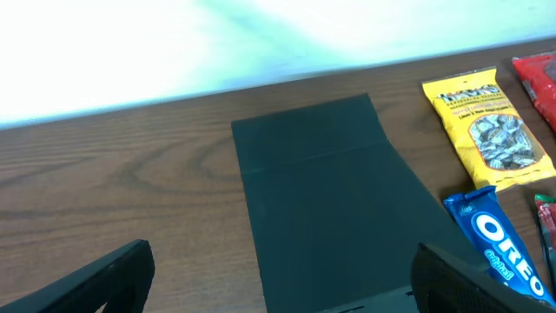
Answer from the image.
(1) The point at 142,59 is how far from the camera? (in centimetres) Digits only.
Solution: 35.2
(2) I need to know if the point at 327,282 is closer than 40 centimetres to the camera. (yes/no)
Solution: Yes.
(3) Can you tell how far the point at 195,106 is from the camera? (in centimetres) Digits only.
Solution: 39.5
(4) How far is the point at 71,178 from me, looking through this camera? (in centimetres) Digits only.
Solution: 35.3
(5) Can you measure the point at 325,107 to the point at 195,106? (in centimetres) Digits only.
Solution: 18.3
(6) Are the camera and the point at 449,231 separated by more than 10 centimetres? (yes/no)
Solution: Yes.
